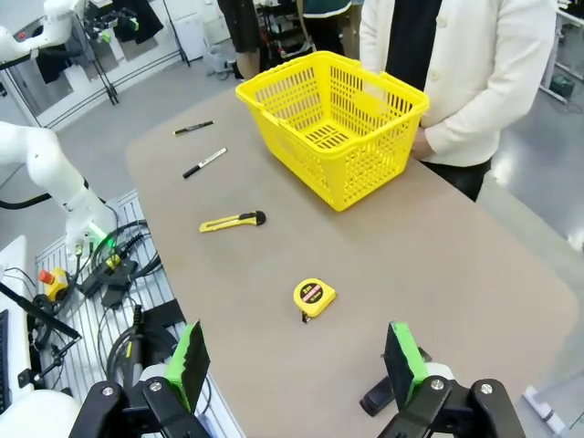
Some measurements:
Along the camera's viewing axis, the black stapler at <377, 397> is 417 mm out.
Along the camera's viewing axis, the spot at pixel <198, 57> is 3696 mm out.
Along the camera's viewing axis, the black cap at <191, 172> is 826 mm out.
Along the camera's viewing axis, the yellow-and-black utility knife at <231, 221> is 685 mm out.
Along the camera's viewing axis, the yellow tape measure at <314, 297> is 531 mm out.
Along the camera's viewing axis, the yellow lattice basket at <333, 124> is 830 mm out.
